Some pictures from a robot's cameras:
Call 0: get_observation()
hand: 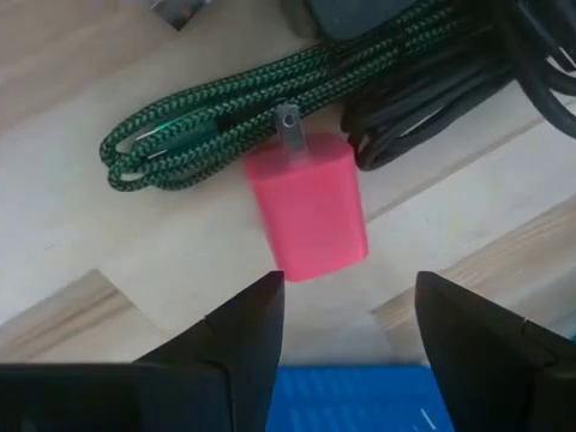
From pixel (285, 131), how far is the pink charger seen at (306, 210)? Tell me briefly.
0.024 m or so.
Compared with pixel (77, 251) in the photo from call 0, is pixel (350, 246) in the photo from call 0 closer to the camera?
yes
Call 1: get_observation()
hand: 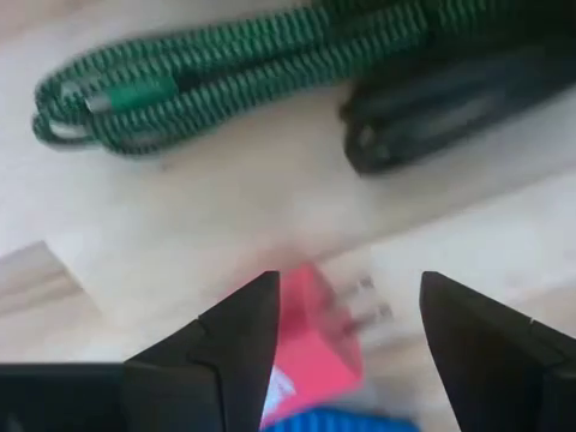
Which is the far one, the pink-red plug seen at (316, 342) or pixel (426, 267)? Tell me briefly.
Pixel (426, 267) is farther.
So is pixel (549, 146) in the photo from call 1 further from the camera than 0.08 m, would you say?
yes
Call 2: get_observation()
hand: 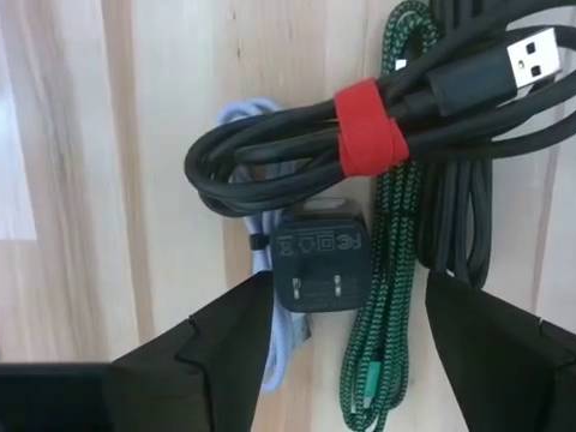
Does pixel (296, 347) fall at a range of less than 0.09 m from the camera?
no
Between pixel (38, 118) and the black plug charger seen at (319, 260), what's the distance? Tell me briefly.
About 0.135 m.
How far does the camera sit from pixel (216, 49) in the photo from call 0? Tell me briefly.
0.126 m from the camera.
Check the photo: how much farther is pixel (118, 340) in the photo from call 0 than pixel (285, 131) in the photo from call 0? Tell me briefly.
By about 0.053 m.
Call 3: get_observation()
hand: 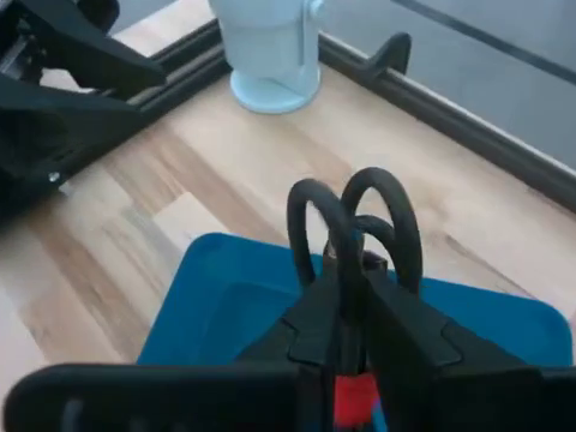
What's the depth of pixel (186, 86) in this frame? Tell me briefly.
Maybe 0.456 m.
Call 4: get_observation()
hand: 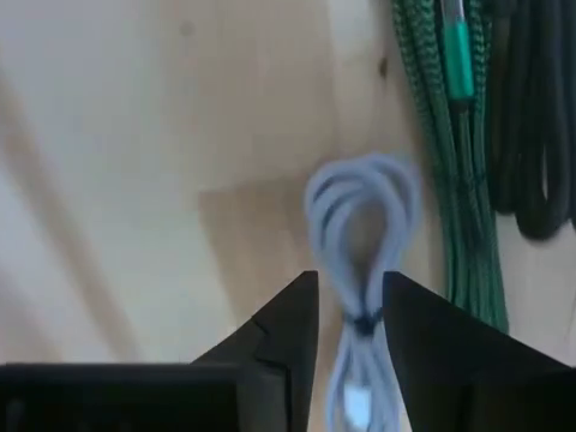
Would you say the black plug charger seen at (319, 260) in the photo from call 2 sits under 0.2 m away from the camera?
yes
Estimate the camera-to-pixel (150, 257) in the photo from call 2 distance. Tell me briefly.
I'd say 0.176 m.
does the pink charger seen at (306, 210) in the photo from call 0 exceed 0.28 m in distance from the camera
no
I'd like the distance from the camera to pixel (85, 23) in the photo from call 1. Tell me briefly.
I'd estimate 0.105 m.
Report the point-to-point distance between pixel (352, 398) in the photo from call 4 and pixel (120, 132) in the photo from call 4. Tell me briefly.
Around 0.121 m.
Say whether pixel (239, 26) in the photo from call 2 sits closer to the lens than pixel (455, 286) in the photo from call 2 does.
no
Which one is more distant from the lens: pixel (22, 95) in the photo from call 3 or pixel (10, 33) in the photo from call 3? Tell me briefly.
Pixel (10, 33) in the photo from call 3 is the more distant one.
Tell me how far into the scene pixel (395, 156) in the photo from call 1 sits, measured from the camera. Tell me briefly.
0.099 m.
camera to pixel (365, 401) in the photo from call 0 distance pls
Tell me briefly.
The camera is 0.167 m from pixel (365, 401) in the photo from call 0.
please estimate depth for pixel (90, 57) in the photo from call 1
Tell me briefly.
0.097 m or so.
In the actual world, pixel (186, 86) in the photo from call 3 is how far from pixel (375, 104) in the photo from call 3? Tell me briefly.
0.215 m
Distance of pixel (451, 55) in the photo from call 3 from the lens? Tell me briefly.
1.795 m.
